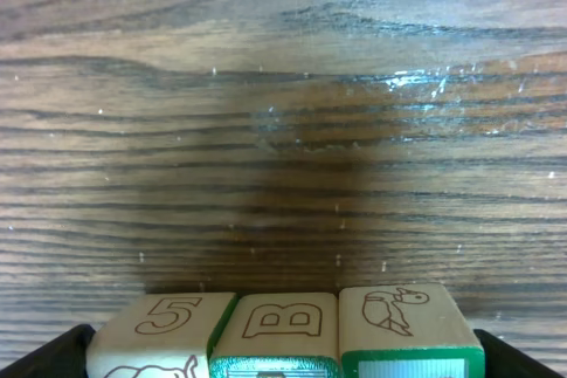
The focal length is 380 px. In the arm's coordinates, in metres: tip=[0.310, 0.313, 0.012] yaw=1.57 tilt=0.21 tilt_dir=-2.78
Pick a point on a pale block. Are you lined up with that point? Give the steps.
Pale block: at (151, 346)
Spot straight below the gripper: (291, 348)
Gap right in the picture ≈ -0.029 m
Gap up in the picture ≈ 0.007 m
Picture right, in the arm's axes = (cos(yaw), sin(yaw)) = (cos(1.57), sin(1.57)) = (0.001, 1.000)
Picture up, in the arm's axes = (-sin(yaw), cos(yaw)) = (-1.000, 0.001)
Move = gap right · picture right + gap up · picture up = -0.029 · (0.001, 1.000) + 0.007 · (-1.000, 0.001) = (-0.007, -0.029) m
New position = tip + move = (0.310, 0.313) + (-0.007, -0.029) = (0.303, 0.284) m
Length of the move = √((-0.007)² + (-0.029)²) = 0.030 m
Lined up (within 0.02 m)? 0.030 ≥ 0.02, so no
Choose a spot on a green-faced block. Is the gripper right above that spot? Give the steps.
Green-faced block: at (410, 350)
Spot straight below the gripper: (291, 348)
Gap right in the picture ≈ 0.025 m
Gap up in the picture ≈ 0.011 m
Picture right, in the arm's axes = (cos(yaw), sin(yaw)) = (cos(1.57), sin(1.57)) = (0.001, 1.000)
Picture up, in the arm's axes = (-sin(yaw), cos(yaw)) = (-1.000, 0.001)
Move = gap right · picture right + gap up · picture up = 0.025 · (0.001, 1.000) + 0.011 · (-1.000, 0.001) = (-0.011, 0.025) m
New position = tip + move = (0.310, 0.313) + (-0.011, 0.025) = (0.299, 0.338) m
Length of the move = √((-0.011)² + 0.025²) = 0.027 m
Lined up (within 0.02 m)? 0.027 ≥ 0.02, so no
